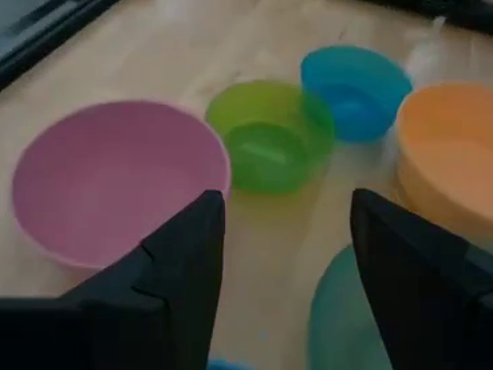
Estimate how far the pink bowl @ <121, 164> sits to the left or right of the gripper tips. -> left 122 mm
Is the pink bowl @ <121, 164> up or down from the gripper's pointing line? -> down
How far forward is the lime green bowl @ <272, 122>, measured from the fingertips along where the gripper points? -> ~339 mm
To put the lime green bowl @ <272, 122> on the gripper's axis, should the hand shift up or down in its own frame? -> down
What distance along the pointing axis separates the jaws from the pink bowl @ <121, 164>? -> ~241 mm
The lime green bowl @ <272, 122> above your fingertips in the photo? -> yes
